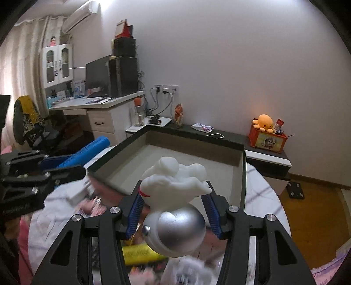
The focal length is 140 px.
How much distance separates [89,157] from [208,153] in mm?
284

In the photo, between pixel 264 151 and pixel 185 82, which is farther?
pixel 185 82

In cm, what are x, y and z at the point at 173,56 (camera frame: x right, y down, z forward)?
(0.3, -87.5, 103.9)

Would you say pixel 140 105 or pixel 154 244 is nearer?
pixel 154 244

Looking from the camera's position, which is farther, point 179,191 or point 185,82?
point 185,82

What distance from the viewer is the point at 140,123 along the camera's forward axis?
122.1 centimetres

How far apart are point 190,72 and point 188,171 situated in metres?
1.230

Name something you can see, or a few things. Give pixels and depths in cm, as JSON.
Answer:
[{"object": "yellow highlighter", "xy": [140, 254], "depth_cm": 13.4}]

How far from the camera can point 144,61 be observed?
115.1 cm

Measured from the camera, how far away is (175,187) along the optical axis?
0.297 feet

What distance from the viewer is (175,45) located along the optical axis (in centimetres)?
97.0

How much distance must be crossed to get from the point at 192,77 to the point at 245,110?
0.570 m

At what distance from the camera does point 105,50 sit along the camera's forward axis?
1.175 metres

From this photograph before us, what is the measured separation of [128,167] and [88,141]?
2.012m

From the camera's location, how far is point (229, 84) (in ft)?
3.314

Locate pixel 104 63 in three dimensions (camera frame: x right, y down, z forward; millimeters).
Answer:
(-754, -950, 1117)

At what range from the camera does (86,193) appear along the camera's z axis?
23.4 centimetres

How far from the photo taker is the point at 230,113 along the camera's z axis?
3.757ft
